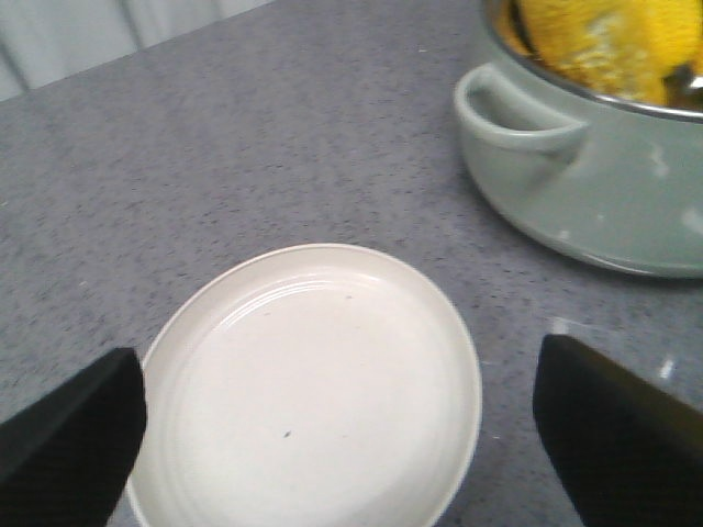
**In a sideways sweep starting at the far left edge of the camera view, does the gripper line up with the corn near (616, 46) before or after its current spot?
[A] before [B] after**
B

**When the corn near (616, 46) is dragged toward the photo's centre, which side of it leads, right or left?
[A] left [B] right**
A

